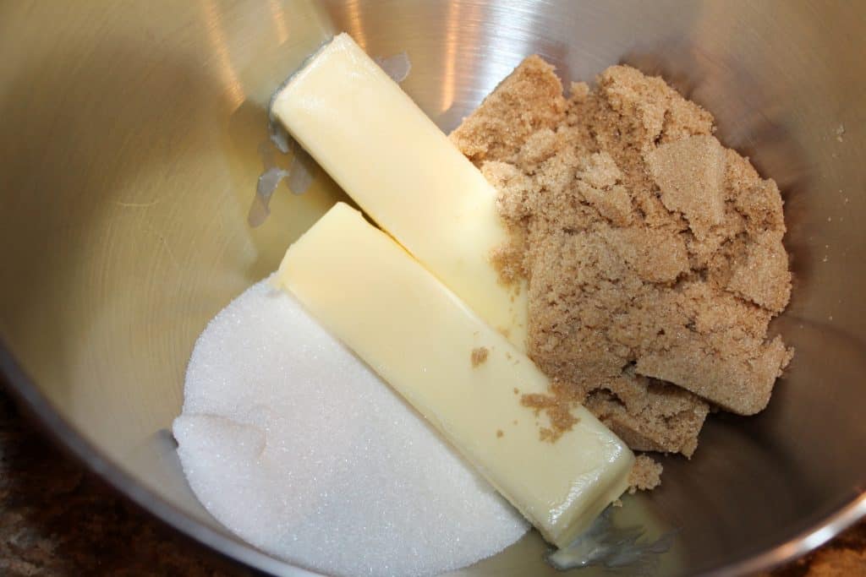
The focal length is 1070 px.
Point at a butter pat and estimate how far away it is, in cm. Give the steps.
Pixel: (453, 372)
Edge pixels: (304, 235), (601, 509)
Size in pixels = √((601 - 304)² + (509 - 235)²) = 404 px
True size ≈ 11.5 cm
Distance from the camera = focal length · true size / size in pixels = 1070 · 11.5 / 404 = 30.5 cm
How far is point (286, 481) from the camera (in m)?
0.297
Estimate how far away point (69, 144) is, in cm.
29.2
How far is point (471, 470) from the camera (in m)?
0.309
